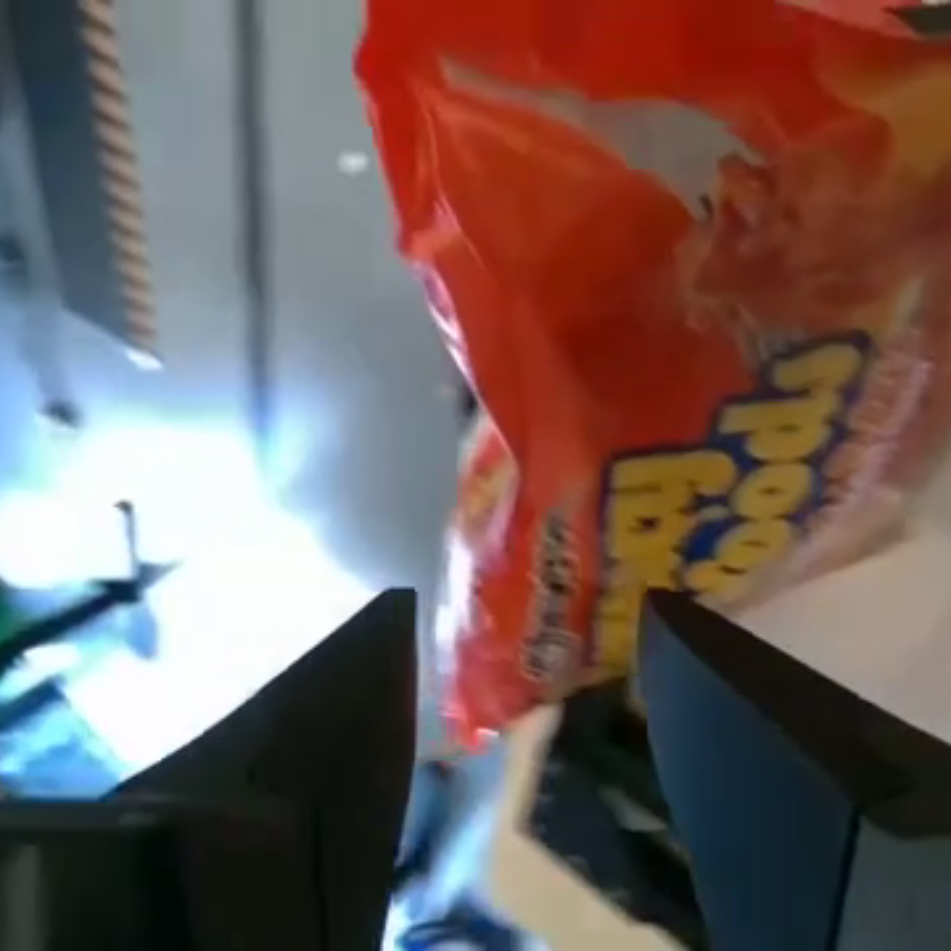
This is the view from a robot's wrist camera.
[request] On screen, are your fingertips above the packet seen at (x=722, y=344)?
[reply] No.
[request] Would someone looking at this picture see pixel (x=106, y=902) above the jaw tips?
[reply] No.
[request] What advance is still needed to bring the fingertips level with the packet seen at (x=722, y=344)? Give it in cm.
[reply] About 1.2 cm.
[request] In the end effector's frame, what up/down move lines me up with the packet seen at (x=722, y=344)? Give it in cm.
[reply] 3.5 cm up.
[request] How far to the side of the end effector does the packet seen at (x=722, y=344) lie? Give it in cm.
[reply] 2.3 cm right.
